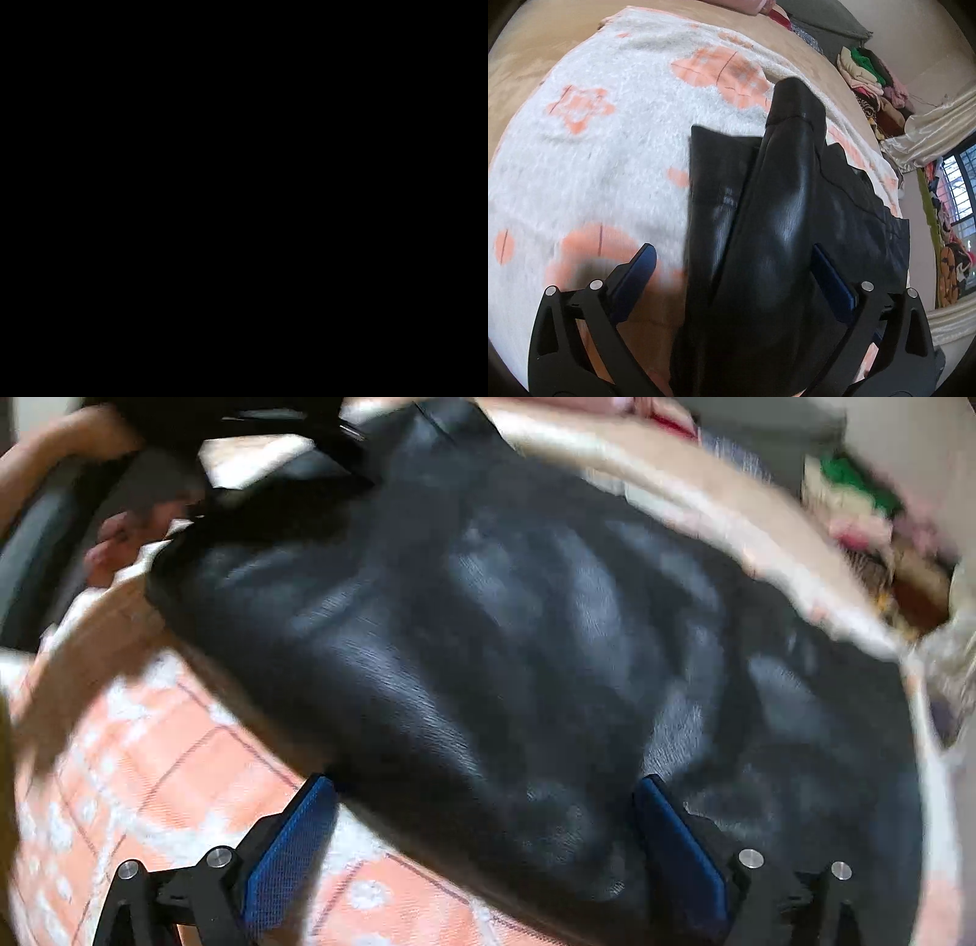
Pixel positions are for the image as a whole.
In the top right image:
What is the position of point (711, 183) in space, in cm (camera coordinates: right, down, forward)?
(-1.1, -0.7, 10.7)

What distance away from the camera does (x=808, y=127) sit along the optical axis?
0.102 metres

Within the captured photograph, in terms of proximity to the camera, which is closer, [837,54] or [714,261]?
[714,261]

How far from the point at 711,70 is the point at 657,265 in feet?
0.674

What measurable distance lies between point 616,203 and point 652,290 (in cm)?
5.6

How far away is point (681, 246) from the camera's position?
0.110m

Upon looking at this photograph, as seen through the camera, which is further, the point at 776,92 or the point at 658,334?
the point at 776,92

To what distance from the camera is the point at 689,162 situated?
5.29 inches

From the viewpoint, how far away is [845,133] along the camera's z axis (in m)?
0.383

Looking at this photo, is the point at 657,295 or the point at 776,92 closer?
the point at 657,295

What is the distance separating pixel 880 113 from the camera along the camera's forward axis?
1.151 metres

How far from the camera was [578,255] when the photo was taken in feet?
0.248

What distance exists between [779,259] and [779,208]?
0.024 m

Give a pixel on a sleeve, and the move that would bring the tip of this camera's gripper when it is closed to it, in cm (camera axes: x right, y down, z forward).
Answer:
[793, 127], offset (3.6, -7.3, -3.0)

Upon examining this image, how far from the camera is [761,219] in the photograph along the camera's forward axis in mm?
89

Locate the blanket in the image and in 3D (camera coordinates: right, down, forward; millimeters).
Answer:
(588,158), at (-94, -24, 96)

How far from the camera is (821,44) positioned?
1151 millimetres

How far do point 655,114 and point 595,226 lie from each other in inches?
3.86

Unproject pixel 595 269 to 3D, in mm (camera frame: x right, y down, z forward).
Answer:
(-75, 41, 79)

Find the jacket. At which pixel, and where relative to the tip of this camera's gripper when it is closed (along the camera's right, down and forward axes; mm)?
(780, 195), offset (24, -34, -40)
